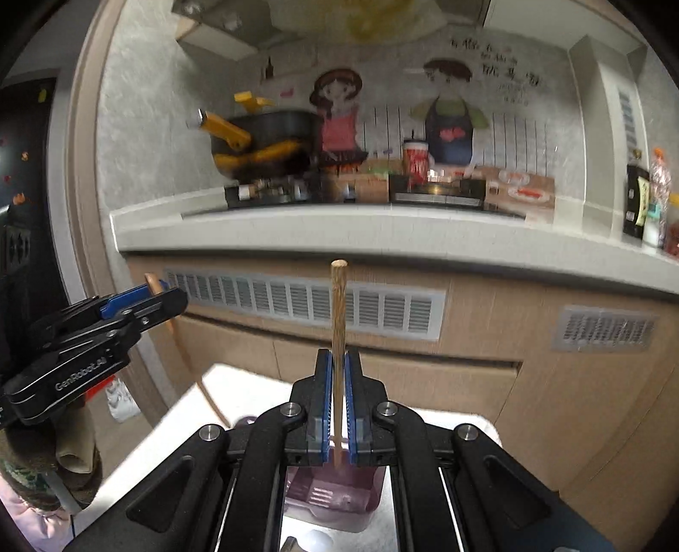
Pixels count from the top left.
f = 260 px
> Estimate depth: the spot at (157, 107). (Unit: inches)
22 in
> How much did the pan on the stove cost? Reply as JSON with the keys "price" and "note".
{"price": null, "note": "The photo can't show what the pan cost."}
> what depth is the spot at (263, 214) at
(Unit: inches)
14 in
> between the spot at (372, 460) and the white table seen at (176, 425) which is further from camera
The white table seen at (176, 425)
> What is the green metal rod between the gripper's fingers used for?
The rod between the fingers looks like light brown wood, not green metal, and the photo doesn't show its use.
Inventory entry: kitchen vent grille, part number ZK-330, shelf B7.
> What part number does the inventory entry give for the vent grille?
ZK-330
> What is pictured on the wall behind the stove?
Two cartoon people, with some writing
